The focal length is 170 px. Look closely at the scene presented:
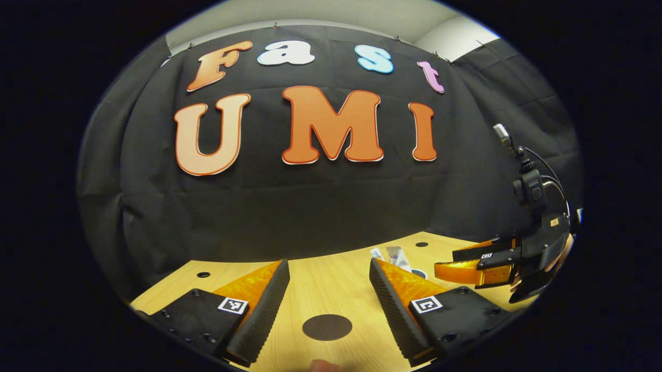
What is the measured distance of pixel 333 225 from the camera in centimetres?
60.4

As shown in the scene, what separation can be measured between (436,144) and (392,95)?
354 mm

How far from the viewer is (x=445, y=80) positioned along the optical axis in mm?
795

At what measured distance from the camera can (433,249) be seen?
0.56 meters

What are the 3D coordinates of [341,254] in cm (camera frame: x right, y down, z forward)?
(4.4, 31.0, 62.8)

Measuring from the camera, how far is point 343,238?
621 mm

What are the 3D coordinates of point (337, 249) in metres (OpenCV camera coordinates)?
(0.024, 0.281, 0.619)

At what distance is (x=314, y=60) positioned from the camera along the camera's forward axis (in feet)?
1.77

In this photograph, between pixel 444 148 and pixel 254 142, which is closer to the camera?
pixel 254 142

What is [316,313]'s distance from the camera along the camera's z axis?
28.6cm

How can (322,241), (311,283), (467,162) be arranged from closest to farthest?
(311,283) < (322,241) < (467,162)

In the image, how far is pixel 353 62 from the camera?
0.58 m

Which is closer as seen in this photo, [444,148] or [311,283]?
[311,283]

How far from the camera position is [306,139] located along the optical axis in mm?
547

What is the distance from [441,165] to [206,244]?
1.13 m

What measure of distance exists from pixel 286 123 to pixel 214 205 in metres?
0.40

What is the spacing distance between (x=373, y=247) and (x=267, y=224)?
43.8 centimetres
